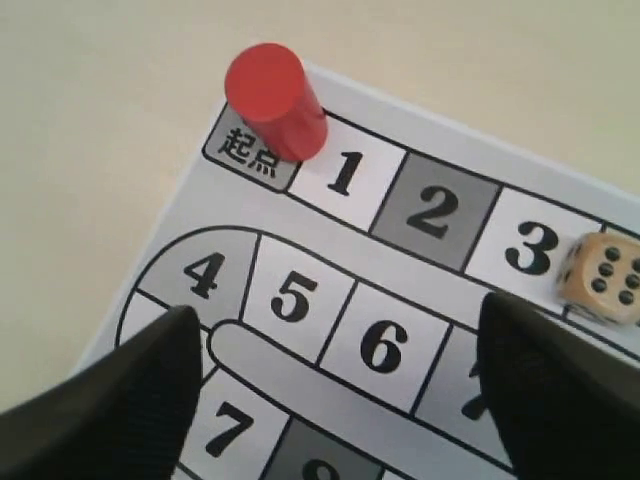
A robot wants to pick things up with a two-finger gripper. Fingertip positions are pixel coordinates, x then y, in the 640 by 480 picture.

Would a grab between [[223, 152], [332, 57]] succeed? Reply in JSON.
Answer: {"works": true}

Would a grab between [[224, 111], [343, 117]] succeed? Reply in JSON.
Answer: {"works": true}

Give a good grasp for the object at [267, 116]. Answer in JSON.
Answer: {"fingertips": [[233, 144], [333, 76]]}

